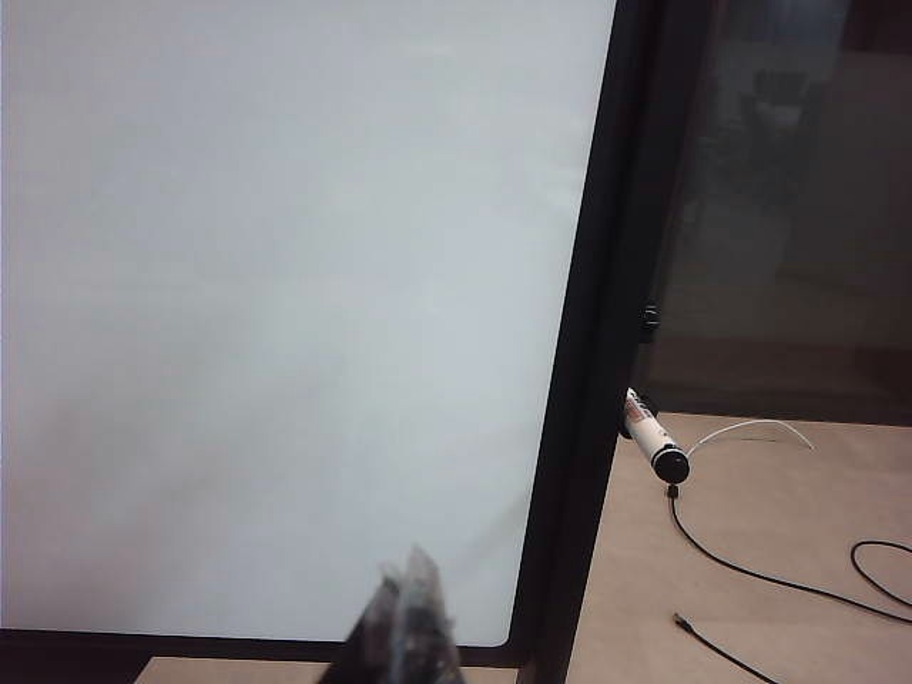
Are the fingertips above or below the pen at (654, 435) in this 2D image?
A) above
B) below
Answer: B
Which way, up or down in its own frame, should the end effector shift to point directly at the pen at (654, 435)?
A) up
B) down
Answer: B
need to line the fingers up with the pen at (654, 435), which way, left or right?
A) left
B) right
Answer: B
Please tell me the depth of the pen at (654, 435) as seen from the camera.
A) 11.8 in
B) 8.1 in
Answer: A
